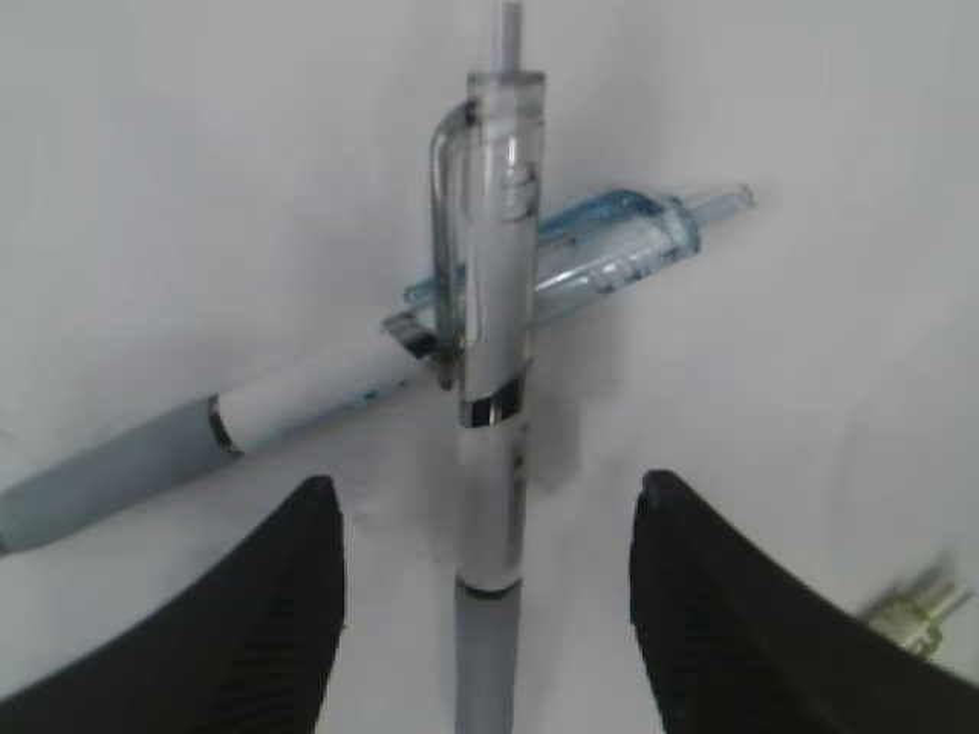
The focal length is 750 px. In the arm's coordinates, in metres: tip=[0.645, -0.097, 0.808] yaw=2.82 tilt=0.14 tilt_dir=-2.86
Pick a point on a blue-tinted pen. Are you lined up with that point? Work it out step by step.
Blue-tinted pen: pixel (580, 269)
Going straight down, the gripper lands at: (483, 486)
Gap right in the picture: about 0.018 m
Gap up in the picture: about 0.034 m
Picture right, in the arm's axes = (cos(yaw), sin(yaw)) = (cos(2.82), sin(2.82)) = (-0.949, 0.316)
Picture up, in the arm's axes = (-sin(yaw), cos(yaw)) = (-0.316, -0.949)
Move = gap right * picture right + gap up * picture up = 0.018 * (-0.949, 0.316) + 0.034 * (-0.316, -0.949) = (-0.028, -0.027) m
Goal = tip + move = (0.645, -0.097) + (-0.028, -0.027) = (0.617, -0.124) m
Length of the move = sqrt((-0.028)^2 + (-0.027)^2) = 0.039 m
Lined up (within 0.02 m)? 0.039 >= 0.02, so no
